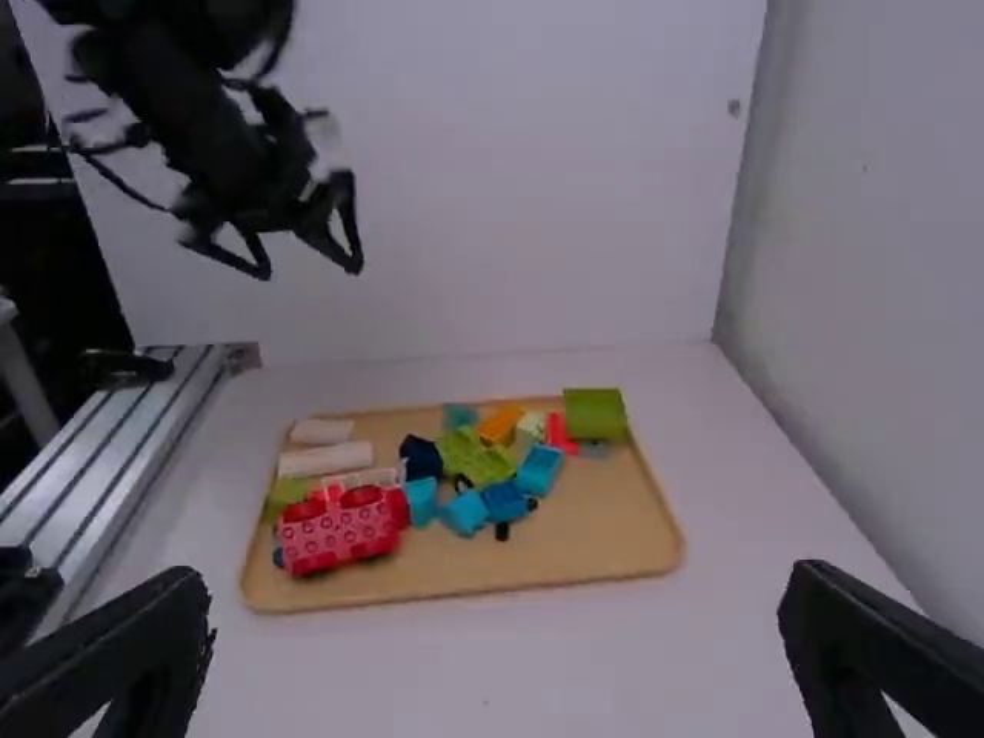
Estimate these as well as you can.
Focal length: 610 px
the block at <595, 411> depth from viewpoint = 63.8 centimeters.
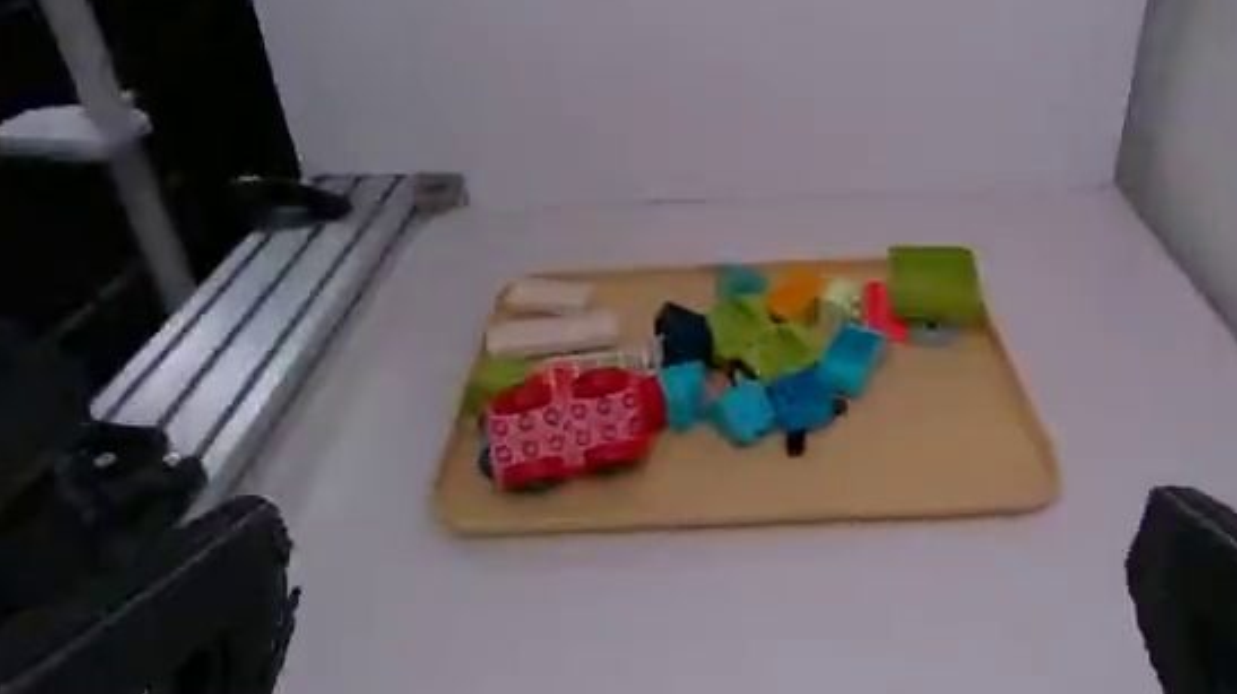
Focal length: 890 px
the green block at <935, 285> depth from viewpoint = 64.6 centimeters.
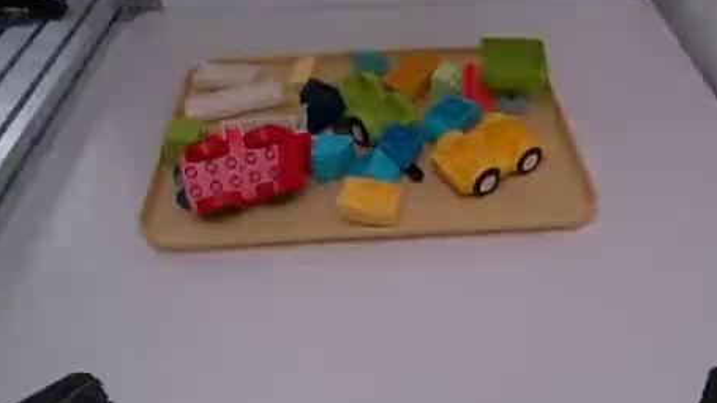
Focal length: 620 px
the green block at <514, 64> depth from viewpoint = 61.2 centimeters.
